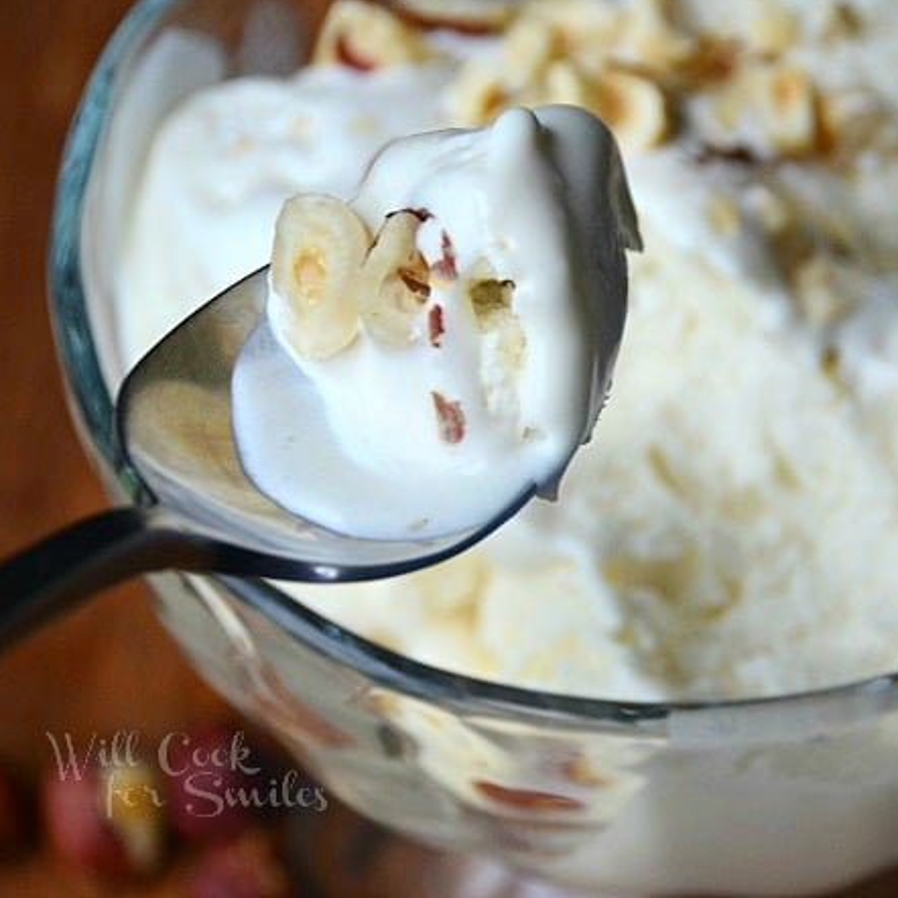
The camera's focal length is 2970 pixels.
[INFO] point-to-point distance the ice cream at pixel (744, 322)–the scoop of white ice cream at pixel (441, 328): 57 mm.
[INFO] the scoop of white ice cream at pixel (441, 328) width across: 30 mm.
[INFO] the scoop of white ice cream at pixel (441, 328) distance from viewpoint: 238 mm.
